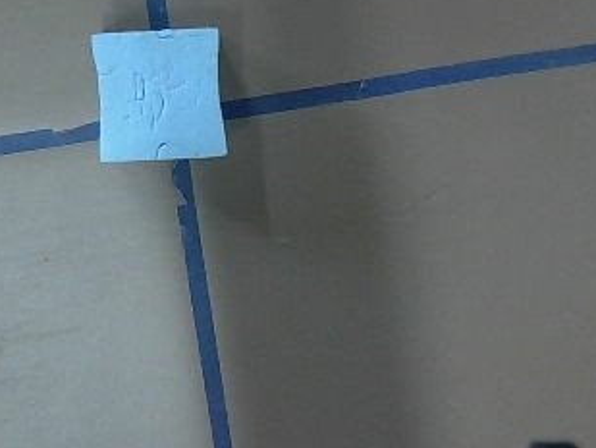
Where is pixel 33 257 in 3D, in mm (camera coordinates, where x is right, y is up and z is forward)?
(-140, -19, 466)

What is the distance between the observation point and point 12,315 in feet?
1.543

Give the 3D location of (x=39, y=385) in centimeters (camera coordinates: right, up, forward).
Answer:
(-14.0, -8.8, 48.1)

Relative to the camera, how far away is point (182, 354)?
489 mm

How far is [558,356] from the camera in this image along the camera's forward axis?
520 mm

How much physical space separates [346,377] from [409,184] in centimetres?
11.1

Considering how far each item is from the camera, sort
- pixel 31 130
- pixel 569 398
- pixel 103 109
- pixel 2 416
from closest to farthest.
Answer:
pixel 103 109 < pixel 31 130 < pixel 2 416 < pixel 569 398

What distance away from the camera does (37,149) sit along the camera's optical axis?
45.4 cm

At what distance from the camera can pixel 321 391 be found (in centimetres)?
50.5

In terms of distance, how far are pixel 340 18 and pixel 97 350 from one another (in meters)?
0.219

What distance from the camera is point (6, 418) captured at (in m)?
0.482

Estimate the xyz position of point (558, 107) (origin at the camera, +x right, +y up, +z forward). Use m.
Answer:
(0.136, 0.062, 0.491)

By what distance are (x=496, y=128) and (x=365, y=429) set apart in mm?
179

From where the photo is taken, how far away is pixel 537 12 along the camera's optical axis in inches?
18.83

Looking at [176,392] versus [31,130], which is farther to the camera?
[176,392]

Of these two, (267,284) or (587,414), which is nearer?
(267,284)

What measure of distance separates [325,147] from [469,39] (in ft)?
0.307

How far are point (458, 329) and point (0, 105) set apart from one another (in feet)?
0.896

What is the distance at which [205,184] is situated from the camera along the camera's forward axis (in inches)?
18.55

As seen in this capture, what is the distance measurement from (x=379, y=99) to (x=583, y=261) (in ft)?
0.470

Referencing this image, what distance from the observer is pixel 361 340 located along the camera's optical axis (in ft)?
1.648

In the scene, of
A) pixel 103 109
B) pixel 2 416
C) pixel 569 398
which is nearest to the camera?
pixel 103 109
